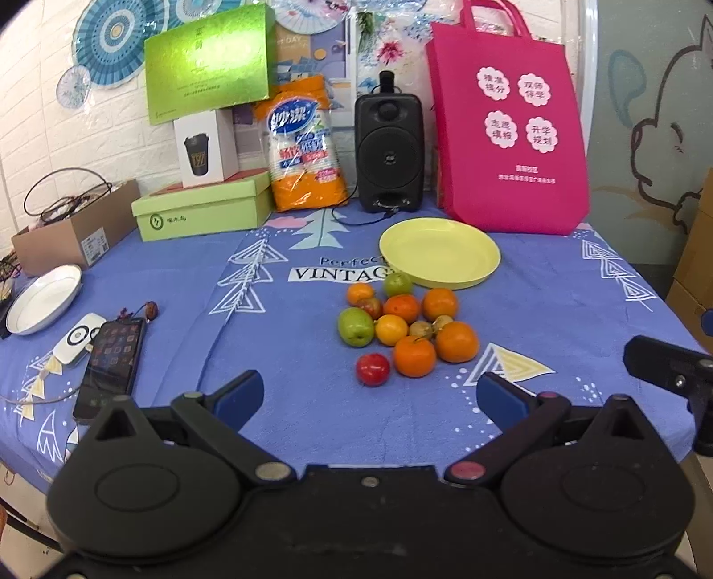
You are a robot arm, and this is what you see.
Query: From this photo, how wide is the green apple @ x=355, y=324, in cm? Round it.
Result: Somewhere near 4 cm.
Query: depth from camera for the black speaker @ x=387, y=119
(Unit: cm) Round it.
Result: Approximately 54 cm.
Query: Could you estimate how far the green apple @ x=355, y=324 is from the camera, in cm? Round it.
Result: 35 cm or so.
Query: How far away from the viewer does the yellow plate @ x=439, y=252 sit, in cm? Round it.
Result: 52 cm from the camera.
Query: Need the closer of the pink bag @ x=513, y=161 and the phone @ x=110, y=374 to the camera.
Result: Going with the phone.
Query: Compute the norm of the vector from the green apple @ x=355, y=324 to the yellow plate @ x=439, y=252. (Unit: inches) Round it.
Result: Looks like 9 in.
